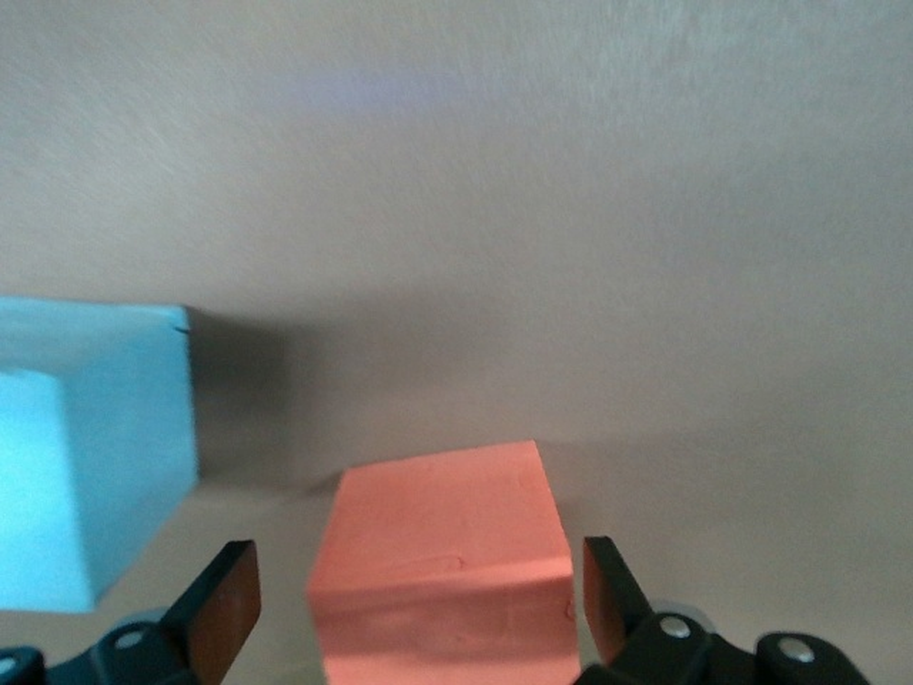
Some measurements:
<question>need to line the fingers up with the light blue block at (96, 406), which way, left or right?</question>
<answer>left</answer>
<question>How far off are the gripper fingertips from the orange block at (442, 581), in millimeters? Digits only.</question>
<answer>47</answer>
